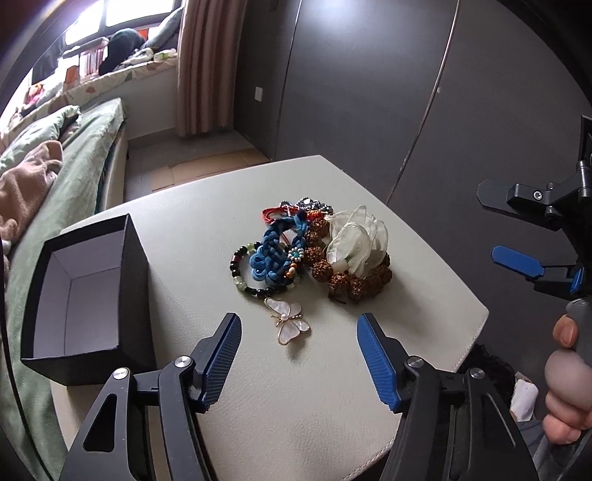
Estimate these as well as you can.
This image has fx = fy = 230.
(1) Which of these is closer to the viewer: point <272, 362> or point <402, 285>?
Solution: Point <272, 362>.
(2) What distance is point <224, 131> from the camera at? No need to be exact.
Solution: Approximately 59 inches.
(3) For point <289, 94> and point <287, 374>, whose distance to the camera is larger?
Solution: Point <289, 94>.
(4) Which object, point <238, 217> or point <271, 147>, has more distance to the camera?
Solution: Point <271, 147>.
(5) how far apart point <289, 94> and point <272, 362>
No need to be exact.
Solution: Approximately 44 inches.
